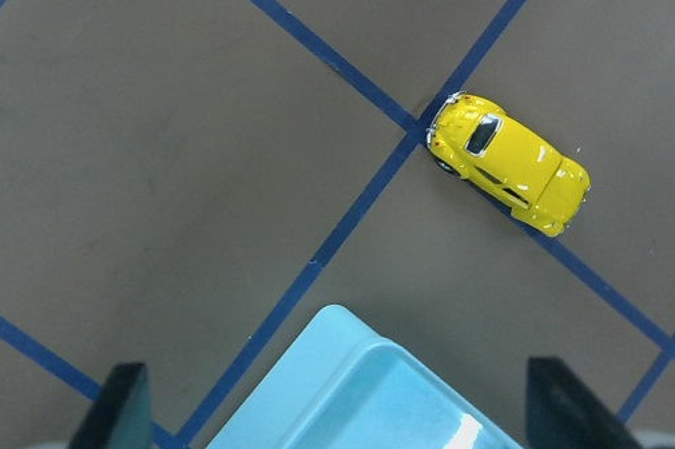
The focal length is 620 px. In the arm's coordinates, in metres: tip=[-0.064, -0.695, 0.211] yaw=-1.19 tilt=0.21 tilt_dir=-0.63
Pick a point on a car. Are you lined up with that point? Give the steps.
Car: pixel (476, 142)
Going straight down, the gripper lands at: (244, 248)
Gap right in the picture ≈ 0.131 m
Gap up in the picture ≈ 0.061 m
Picture right, in the arm's axes = (cos(yaw), sin(yaw)) = (cos(-1.19), sin(-1.19)) = (0.372, -0.928)
Picture up, in the arm's axes = (-sin(yaw), cos(yaw)) = (0.928, 0.372)
Move = gap right × picture right + gap up × picture up = 0.131 × (0.372, -0.928) + 0.061 × (0.928, 0.372) = (0.105, -0.099) m
Goal = tip + move = (-0.064, -0.695) + (0.105, -0.099) = (0.041, -0.794) m
Distance to move = √(0.105² + (-0.099)²) = 0.144 m
Lined up (within 0.02 m)? 0.144 ≥ 0.02, so no
